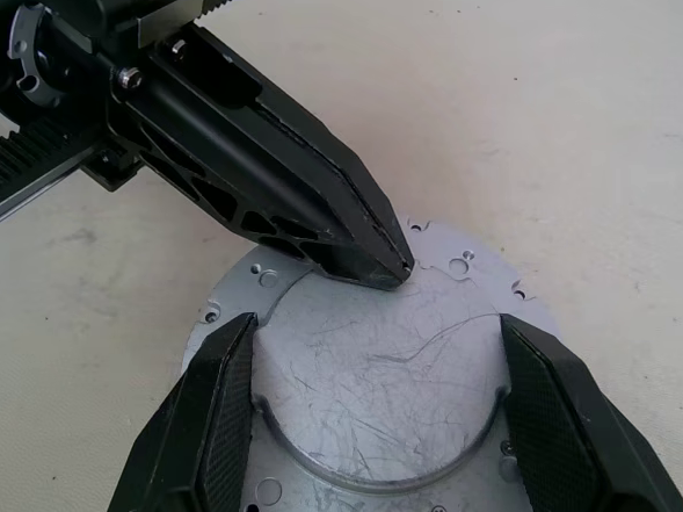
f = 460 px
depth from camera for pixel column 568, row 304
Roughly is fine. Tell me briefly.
Roughly 136 mm.
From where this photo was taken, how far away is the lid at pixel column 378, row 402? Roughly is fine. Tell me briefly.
It's roughly 93 mm from the lens.
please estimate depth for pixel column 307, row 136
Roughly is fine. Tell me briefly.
Its depth is about 93 mm.
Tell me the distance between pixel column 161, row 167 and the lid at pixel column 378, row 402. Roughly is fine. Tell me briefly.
approx 67 mm
